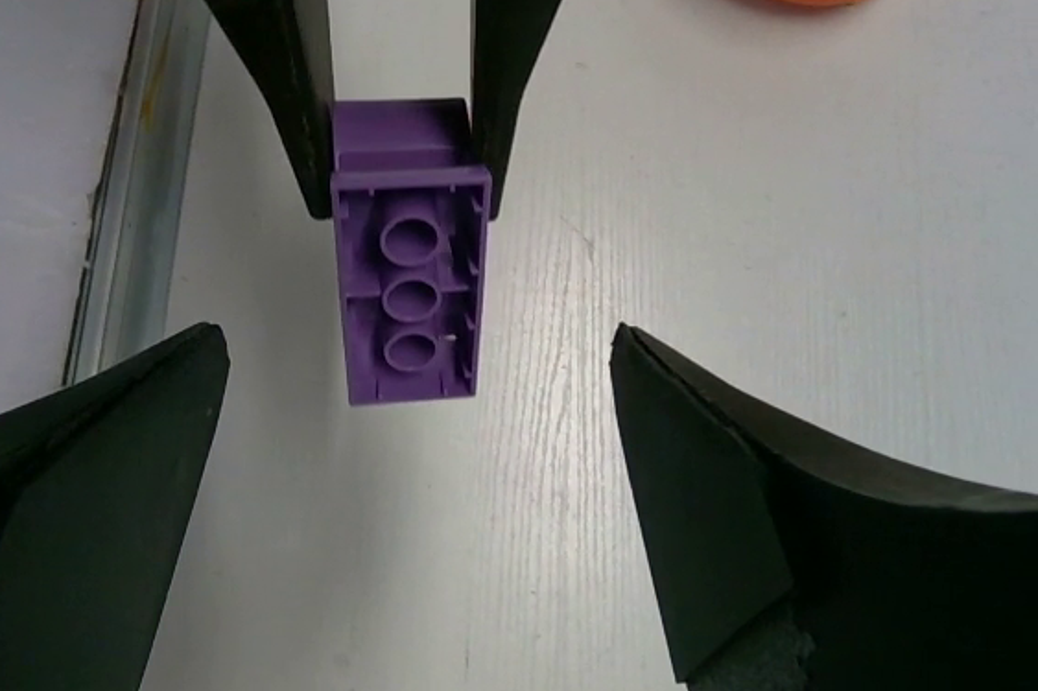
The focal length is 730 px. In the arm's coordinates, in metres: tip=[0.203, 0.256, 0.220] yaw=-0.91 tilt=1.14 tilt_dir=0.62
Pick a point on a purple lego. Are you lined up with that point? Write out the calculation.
Purple lego: pixel (413, 188)
Spot straight below the gripper: (414, 359)
Gap right in the picture ≈ -0.002 m
Gap up in the picture ≈ 0.032 m
Picture right, in the arm's axes = (cos(yaw), sin(yaw)) = (cos(-0.91), sin(-0.91)) = (0.614, -0.790)
Picture up, in the arm's axes = (-sin(yaw), cos(yaw)) = (0.790, 0.614)
Move = gap right · picture right + gap up · picture up = -0.002 · (0.614, -0.790) + 0.032 · (0.790, 0.614) = (0.024, 0.021) m
Target = tip + move = (0.203, 0.256) + (0.024, 0.021) = (0.227, 0.277) m
Length of the move = √(0.024² + 0.021²) = 0.032 m
Lined up (within 0.02 m)? 0.032 ≥ 0.02, so no
